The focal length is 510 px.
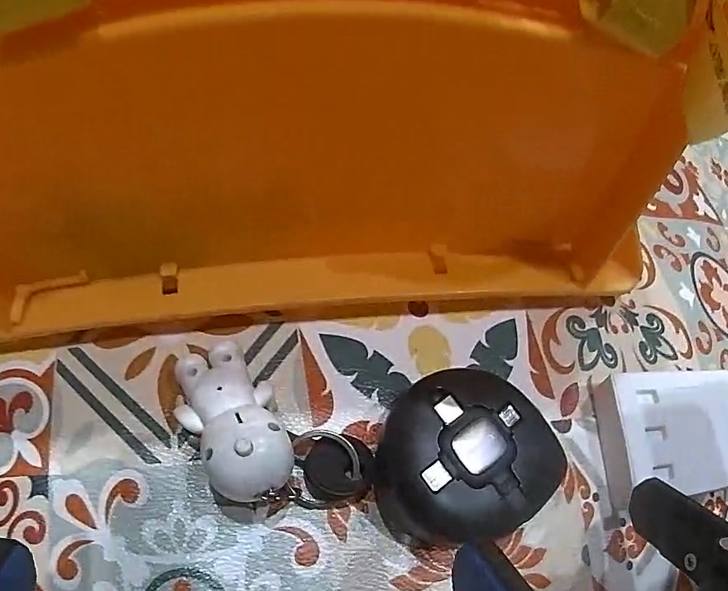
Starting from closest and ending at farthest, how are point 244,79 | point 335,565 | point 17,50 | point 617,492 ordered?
1. point 17,50
2. point 244,79
3. point 335,565
4. point 617,492

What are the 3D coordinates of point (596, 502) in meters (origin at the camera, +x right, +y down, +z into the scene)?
(0.088, 0.068, 0.160)

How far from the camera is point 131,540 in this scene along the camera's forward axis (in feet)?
0.429

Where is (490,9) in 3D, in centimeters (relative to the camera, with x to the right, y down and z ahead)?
(3.0, -6.1, 9.4)

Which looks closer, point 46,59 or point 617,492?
point 46,59

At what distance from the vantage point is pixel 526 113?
0.126 meters

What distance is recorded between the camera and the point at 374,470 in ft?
0.480

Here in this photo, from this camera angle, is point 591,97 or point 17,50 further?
point 591,97

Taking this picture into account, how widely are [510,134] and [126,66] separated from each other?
98mm

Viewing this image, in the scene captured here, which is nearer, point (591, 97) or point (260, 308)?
point (591, 97)

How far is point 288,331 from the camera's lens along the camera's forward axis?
7.05 inches

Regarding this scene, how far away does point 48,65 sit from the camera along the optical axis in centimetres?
8.1

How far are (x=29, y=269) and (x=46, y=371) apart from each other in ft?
0.131

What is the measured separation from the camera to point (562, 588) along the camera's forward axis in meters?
0.142

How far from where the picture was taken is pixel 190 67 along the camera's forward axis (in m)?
0.095

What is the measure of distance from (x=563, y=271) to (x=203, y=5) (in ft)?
0.519

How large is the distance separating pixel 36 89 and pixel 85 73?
0.039ft

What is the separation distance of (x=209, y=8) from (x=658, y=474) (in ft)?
0.618

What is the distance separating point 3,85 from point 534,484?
0.547 ft

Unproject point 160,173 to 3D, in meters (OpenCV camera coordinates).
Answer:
(-0.052, -0.034, 0.126)

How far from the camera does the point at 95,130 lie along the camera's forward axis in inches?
4.12

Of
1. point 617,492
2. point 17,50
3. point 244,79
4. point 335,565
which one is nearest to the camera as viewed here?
point 17,50

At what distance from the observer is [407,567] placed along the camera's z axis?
140 millimetres
